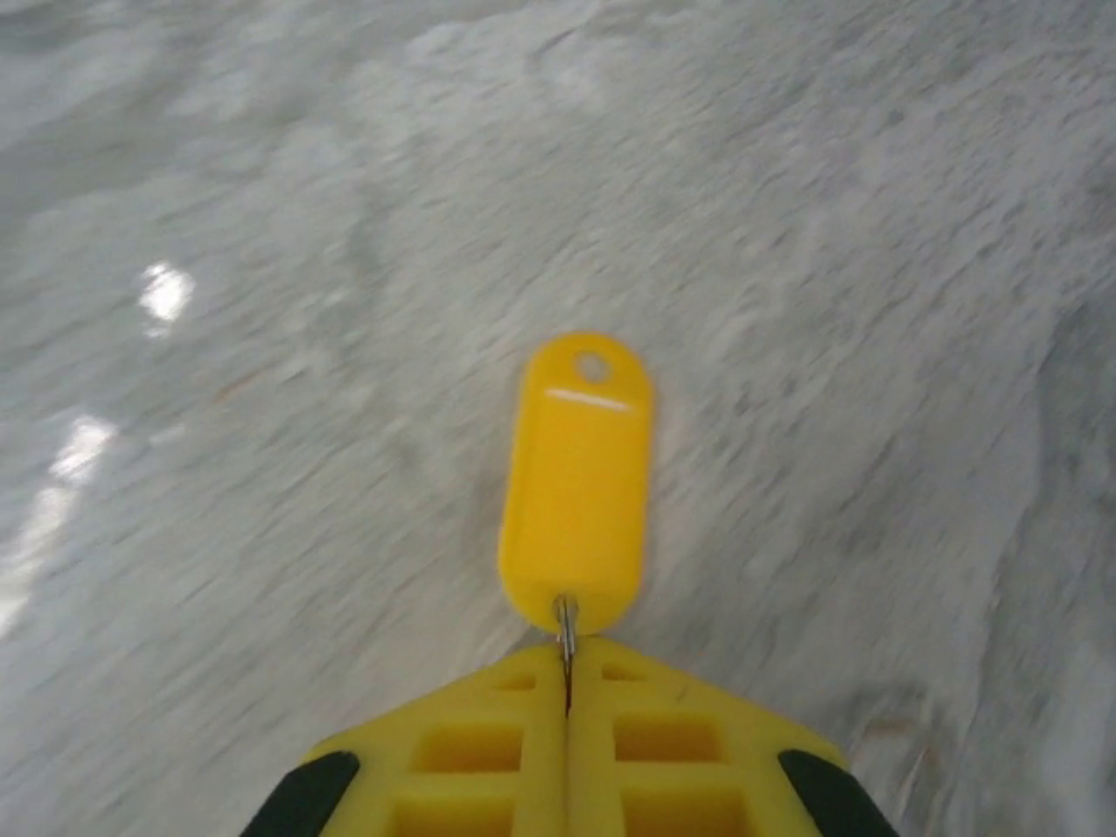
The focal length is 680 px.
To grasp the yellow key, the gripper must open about 21 mm.
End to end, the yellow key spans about 41 mm.
